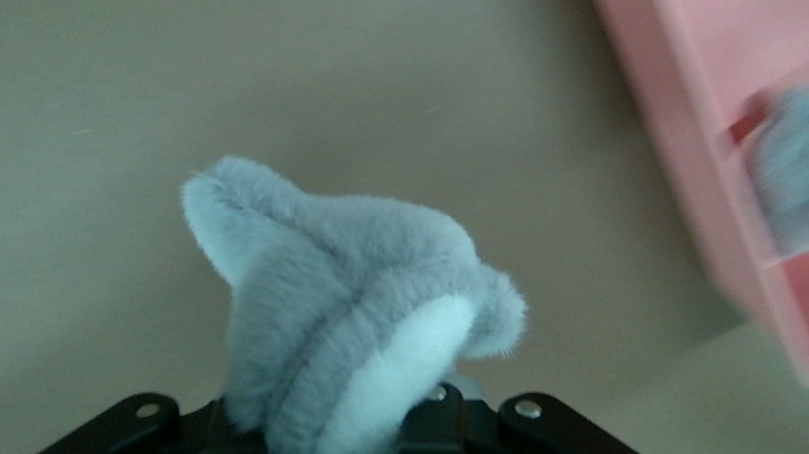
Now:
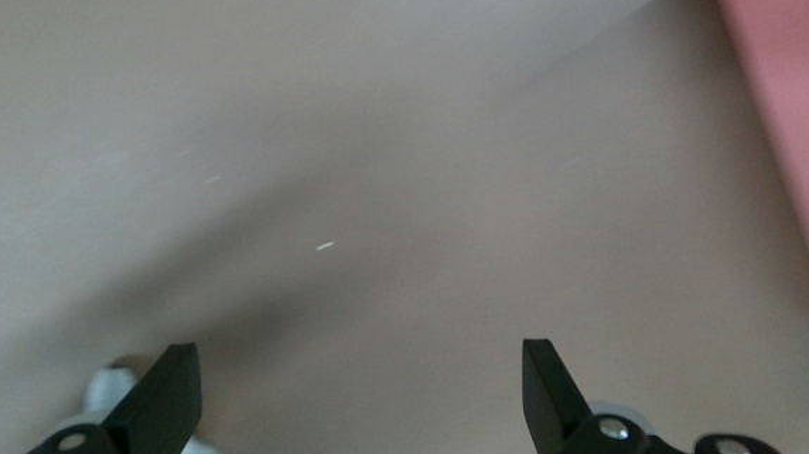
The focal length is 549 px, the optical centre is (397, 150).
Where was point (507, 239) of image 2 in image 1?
[373, 186]
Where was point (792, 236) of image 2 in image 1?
[657, 181]
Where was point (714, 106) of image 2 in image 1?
[572, 52]
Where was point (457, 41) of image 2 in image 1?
out of view
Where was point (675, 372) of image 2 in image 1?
[548, 316]
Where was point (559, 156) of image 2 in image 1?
[419, 103]
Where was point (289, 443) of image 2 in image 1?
[176, 387]
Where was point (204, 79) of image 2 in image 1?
[65, 32]
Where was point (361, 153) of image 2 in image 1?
[224, 102]
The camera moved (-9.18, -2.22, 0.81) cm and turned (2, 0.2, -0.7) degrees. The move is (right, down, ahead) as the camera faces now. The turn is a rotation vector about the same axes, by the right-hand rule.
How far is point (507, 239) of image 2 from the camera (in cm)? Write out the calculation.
Same point in image 1: (373, 186)
Lens distortion: small
With the camera's turn undone = (373, 186) rotated by (-2, -0.2, 0.7) degrees = (370, 205)
Disparity in x = 370 - 507 = -137 px
Pixels from centre = 370 - 397 = -27 px
Depth = (focal length * move right - pixels from centre * move ahead) / disparity = (549 * (-9.18) - (-27) * 0.81) / (-137) = (-5039.82 - (-21.87)) / (-137) = -5017.95 / (-137) = 36.6 cm
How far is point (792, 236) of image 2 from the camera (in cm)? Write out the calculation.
Same point in image 1: (657, 181)
Lens distortion: small
With the camera's turn undone = (657, 181) rotated by (-2, -0.2, 0.7) degrees = (655, 203)
Disparity in x = 655 - 792 = -137 px
Pixels from centre = 655 - 397 = 258 px
Depth = (focal length * move right - pixels from centre * move ahead) / disparity = (549 * (-9.18) - 258 * 0.81) / (-137) = (-5039.82 - 208.98) / (-137) = -5248.8 / (-137) = 38.3 cm
